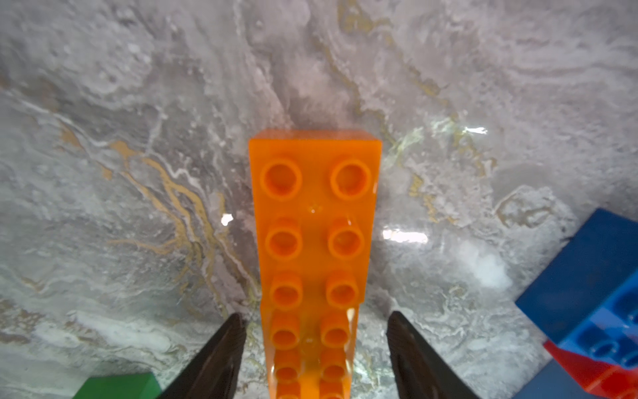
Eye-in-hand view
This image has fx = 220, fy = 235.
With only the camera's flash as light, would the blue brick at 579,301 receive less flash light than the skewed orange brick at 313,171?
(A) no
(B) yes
(B) yes
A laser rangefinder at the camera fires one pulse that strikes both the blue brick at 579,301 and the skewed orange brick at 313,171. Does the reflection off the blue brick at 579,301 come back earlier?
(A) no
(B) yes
(A) no
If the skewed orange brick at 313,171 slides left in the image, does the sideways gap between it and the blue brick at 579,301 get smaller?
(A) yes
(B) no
(B) no
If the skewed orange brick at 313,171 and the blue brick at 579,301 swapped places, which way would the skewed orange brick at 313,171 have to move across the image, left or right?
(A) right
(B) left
(A) right
